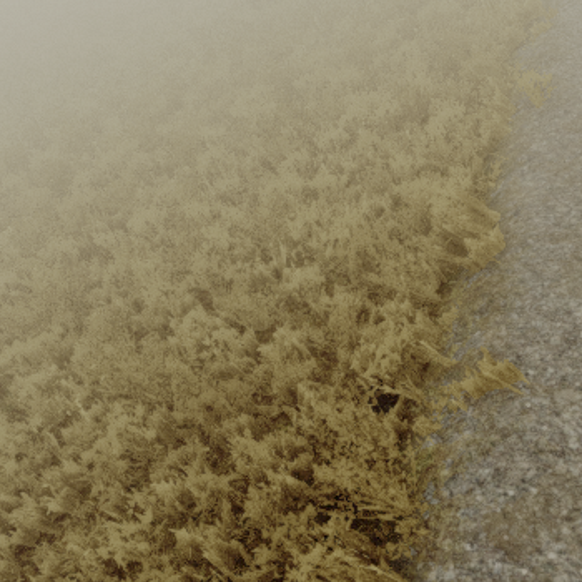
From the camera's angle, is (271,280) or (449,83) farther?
(449,83)

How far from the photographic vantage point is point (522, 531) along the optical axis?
9.47ft

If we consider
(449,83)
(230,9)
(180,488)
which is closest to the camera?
(180,488)

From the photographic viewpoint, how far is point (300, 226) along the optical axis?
19.7ft

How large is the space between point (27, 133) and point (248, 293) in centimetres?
948

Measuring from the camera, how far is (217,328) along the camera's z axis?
5.93 metres

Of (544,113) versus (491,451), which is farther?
(544,113)

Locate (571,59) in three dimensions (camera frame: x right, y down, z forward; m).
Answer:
(3.92, -3.18, 7.41)

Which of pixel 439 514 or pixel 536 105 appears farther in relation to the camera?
pixel 536 105

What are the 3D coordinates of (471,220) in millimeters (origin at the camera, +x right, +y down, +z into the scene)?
(1824, -687, 5257)

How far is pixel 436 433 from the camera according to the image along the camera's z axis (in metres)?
3.89

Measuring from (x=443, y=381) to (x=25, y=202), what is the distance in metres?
8.41

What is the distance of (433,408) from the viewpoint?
392cm

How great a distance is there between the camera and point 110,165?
10.5 metres

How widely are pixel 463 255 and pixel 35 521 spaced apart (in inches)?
187

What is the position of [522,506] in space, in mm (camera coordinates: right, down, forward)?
(1438, 1332, 3002)

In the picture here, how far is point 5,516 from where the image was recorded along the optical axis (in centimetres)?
477

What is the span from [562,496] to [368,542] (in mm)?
1295

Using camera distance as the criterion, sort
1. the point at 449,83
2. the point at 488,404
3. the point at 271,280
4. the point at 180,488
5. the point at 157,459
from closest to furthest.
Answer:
the point at 488,404 < the point at 180,488 < the point at 157,459 < the point at 271,280 < the point at 449,83

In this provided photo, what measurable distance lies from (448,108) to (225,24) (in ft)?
35.3

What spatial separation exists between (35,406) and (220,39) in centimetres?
1129

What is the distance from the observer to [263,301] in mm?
5772

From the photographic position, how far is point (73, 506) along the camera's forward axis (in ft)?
16.2
